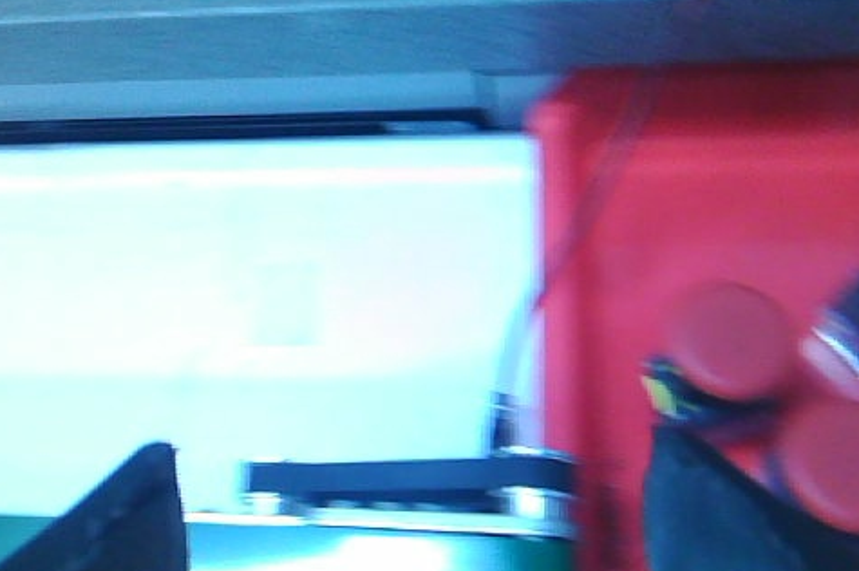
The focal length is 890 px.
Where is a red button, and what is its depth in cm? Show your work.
Pixel: (727, 335)
Edges: (668, 341), (792, 341)
Size in pixels = 792 - 668 = 124 px
True size: about 3.7 cm
Distance = focal length * true size / size in pixels = 890 * 3.7 / 124 = 26.6 cm
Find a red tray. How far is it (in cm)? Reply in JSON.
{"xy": [764, 179], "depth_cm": 38.4}
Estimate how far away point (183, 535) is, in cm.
10.9
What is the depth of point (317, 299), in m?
0.395
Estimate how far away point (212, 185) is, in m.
0.432
